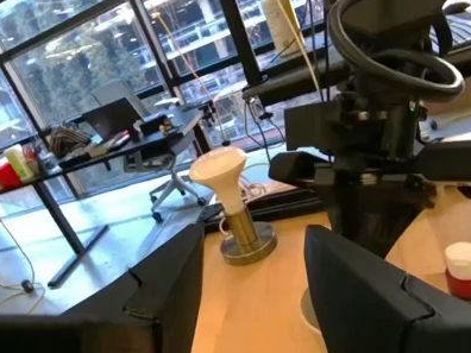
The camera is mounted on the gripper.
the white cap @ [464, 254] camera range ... 33 cm.
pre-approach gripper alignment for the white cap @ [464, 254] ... Right by 20 cm and down by 13 cm.
